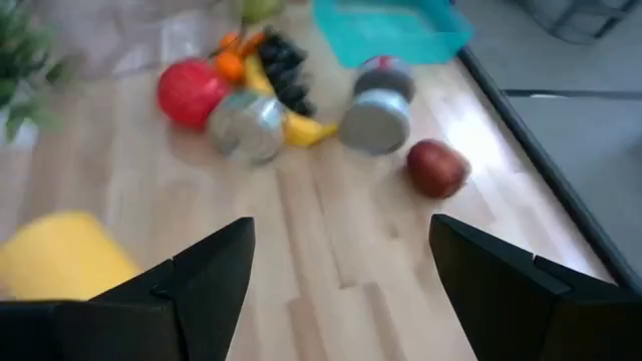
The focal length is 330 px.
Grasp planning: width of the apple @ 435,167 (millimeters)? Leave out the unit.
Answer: 76
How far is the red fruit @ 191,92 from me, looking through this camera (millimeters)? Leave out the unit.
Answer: 355
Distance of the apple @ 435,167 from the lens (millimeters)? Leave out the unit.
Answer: 383
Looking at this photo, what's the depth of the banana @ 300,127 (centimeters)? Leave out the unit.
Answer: 41.3
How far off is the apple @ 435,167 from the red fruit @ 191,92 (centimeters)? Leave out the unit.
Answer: 28.9
